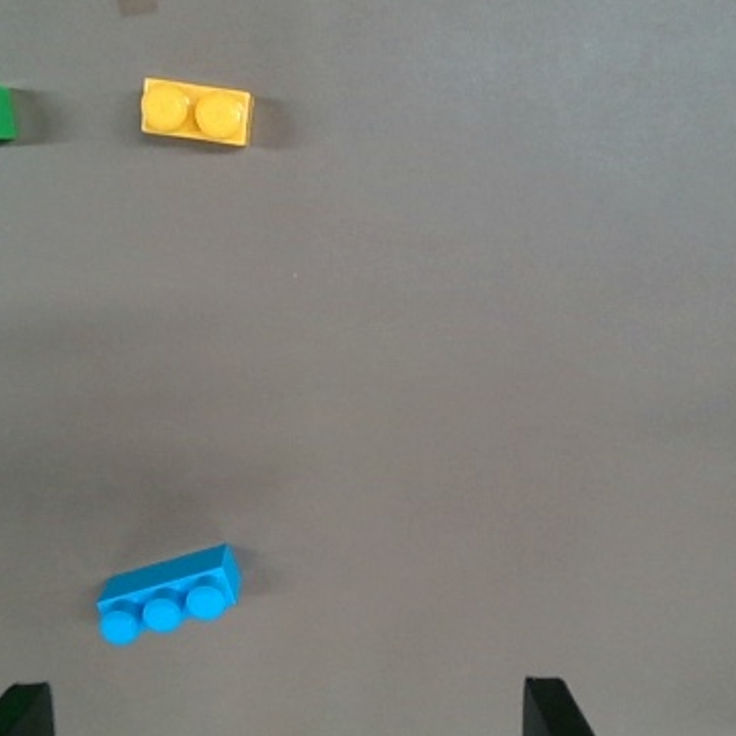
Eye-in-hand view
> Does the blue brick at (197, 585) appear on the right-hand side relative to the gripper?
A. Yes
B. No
B. No
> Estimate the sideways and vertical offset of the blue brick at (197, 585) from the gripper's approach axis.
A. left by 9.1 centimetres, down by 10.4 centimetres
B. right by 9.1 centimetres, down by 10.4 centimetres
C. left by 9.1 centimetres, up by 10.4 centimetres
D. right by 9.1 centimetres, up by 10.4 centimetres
A. left by 9.1 centimetres, down by 10.4 centimetres
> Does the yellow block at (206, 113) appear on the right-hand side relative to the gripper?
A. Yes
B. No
B. No
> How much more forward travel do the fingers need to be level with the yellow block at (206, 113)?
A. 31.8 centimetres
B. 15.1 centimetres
A. 31.8 centimetres
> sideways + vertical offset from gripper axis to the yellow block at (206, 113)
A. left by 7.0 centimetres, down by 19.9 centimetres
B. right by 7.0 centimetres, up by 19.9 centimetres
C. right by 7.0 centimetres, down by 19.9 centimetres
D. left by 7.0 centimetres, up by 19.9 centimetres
D. left by 7.0 centimetres, up by 19.9 centimetres
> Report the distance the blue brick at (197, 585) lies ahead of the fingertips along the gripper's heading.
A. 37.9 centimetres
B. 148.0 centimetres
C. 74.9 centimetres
A. 37.9 centimetres
